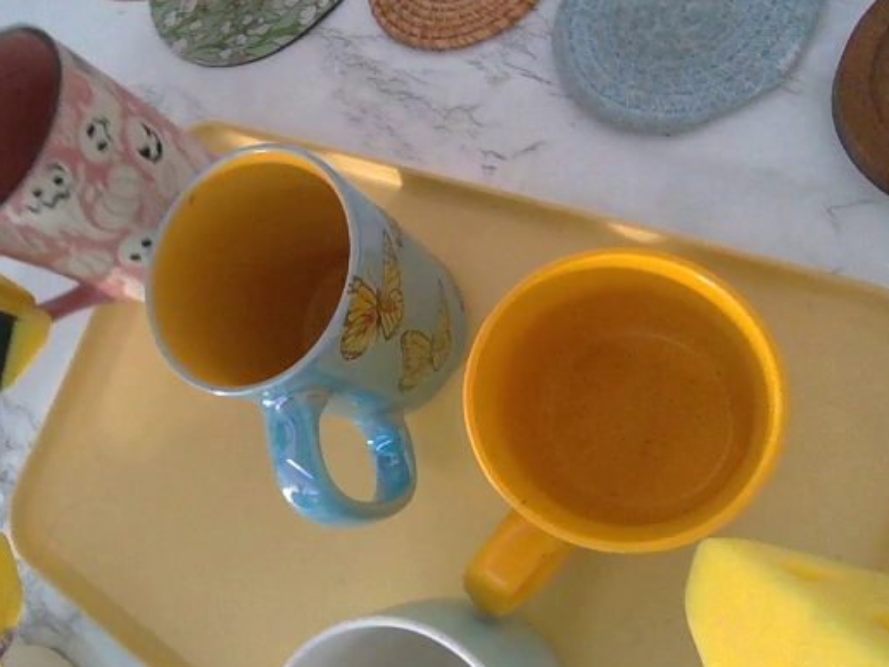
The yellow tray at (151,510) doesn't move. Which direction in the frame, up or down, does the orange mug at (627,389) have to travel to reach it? down
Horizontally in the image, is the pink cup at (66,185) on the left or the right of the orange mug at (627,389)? left
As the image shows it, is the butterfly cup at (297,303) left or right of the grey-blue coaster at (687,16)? left
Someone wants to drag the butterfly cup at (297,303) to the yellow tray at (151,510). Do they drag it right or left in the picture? left
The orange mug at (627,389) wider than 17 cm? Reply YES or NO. NO
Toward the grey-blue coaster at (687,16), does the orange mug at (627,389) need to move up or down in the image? up
